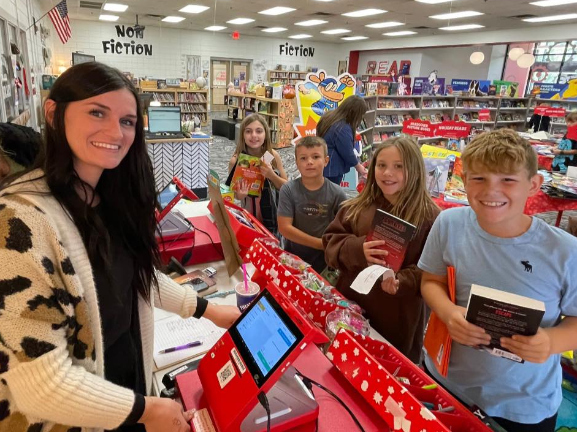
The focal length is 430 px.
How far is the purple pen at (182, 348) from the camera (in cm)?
168.0
